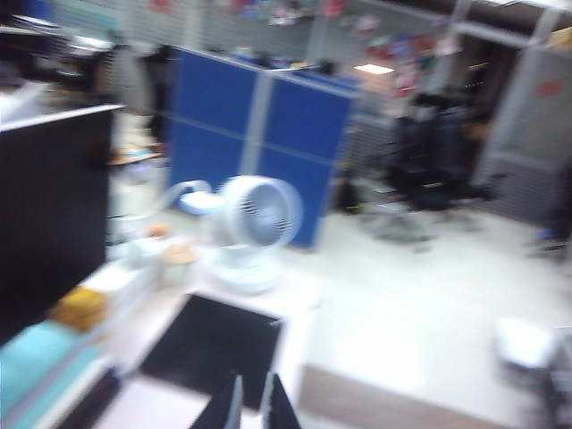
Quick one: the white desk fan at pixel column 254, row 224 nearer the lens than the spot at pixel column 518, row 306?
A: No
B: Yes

B: Yes

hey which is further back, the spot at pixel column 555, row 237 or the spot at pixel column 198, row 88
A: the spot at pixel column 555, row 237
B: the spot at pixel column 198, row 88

A: the spot at pixel column 555, row 237

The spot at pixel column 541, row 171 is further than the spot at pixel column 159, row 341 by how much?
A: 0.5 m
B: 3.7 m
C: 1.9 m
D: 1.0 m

B: 3.7 m

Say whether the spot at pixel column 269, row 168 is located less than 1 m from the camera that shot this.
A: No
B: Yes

A: No

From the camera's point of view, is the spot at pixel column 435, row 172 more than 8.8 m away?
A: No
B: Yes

A: No

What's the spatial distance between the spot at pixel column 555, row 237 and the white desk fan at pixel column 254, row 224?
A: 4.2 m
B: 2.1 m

A: 4.2 m

